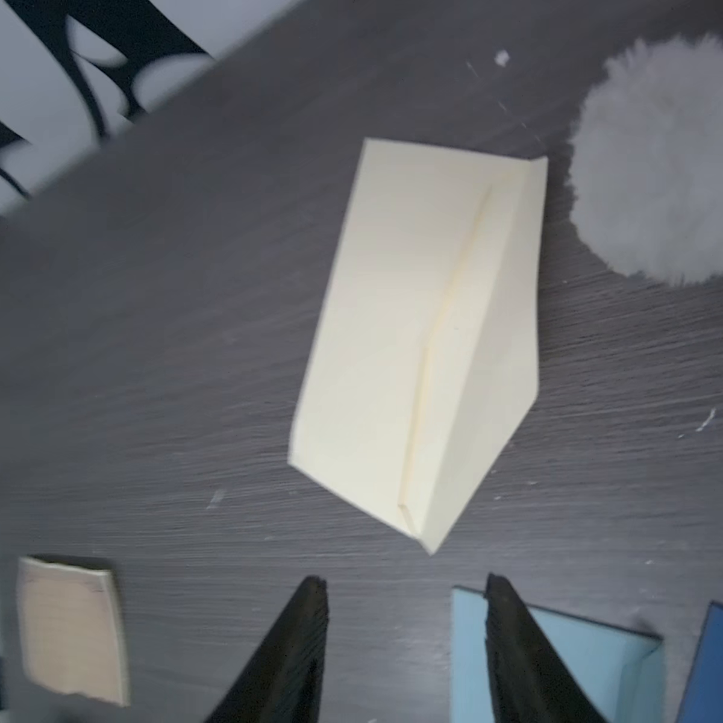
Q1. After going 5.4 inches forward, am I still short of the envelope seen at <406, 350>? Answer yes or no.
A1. yes

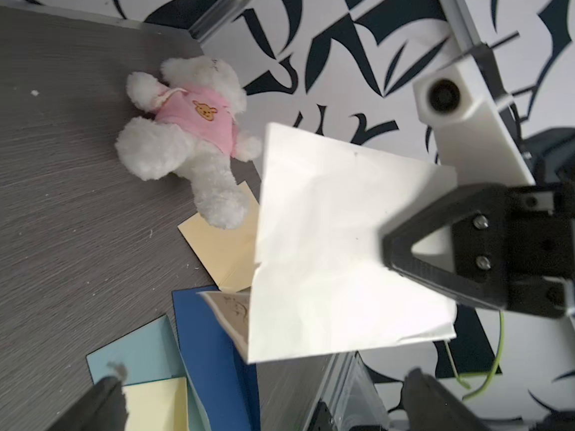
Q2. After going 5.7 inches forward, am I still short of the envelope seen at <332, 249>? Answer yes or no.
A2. no

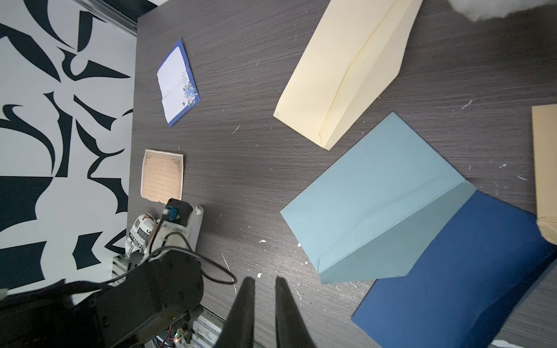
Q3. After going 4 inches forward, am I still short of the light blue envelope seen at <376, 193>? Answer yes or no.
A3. yes

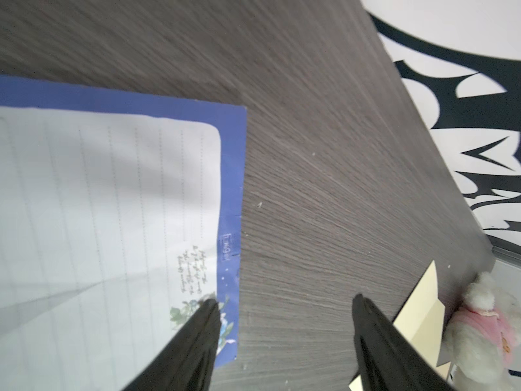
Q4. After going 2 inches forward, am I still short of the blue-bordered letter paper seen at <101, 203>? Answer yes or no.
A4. no

